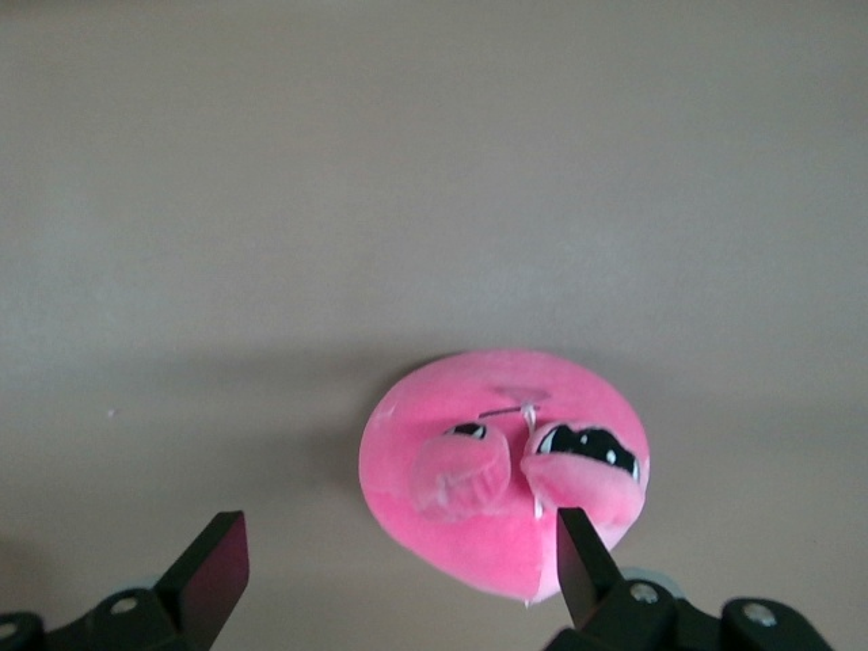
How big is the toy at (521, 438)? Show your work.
Actual size ≈ 15.3 cm
Edge pixels: (437, 568), (571, 362)
Size in the image = √((571 - 437)² + (568 - 362)²) = 246 px
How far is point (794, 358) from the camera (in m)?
0.411
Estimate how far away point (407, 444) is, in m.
0.302
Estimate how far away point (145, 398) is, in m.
0.420
